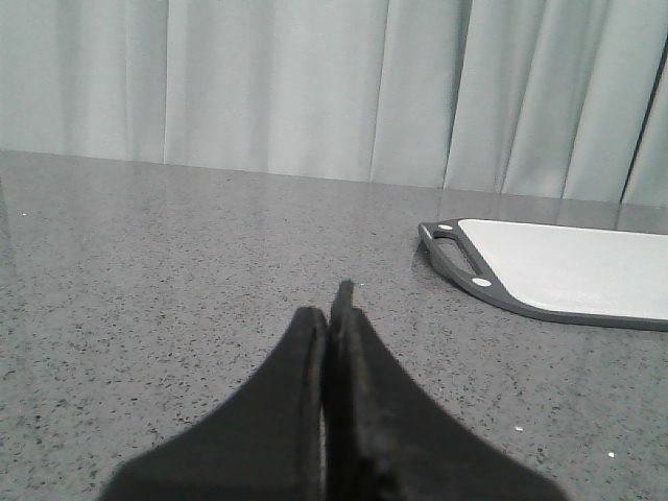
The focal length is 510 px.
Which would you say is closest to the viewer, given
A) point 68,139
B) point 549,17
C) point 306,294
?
point 306,294

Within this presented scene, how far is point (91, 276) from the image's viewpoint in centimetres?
39.7

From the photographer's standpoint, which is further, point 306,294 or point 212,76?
point 212,76

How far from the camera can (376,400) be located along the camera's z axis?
0.245ft

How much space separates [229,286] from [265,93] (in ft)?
1.413

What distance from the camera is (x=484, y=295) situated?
1.348 ft

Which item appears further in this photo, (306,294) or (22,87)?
(22,87)

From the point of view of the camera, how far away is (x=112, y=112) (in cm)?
76.3

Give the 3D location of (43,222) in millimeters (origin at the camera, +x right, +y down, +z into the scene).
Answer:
(-283, -4, 500)

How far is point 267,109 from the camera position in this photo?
0.762 meters

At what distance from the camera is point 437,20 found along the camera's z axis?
2.362ft

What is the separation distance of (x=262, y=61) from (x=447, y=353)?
0.547 m

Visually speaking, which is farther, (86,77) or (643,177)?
(643,177)

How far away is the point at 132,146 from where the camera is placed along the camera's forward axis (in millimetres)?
783

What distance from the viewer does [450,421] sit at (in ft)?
0.233

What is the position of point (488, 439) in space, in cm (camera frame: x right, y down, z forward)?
(7.7, 10.6, 25.7)

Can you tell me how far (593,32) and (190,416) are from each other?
741 millimetres

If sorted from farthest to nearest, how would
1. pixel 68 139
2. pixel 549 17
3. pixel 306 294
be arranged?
pixel 68 139, pixel 549 17, pixel 306 294

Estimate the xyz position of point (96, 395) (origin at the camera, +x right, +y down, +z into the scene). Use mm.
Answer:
(-122, 86, 264)

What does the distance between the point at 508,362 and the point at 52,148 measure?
737 millimetres

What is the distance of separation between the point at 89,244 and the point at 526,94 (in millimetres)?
619

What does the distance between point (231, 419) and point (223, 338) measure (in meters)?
0.268

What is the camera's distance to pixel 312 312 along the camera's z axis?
112 millimetres
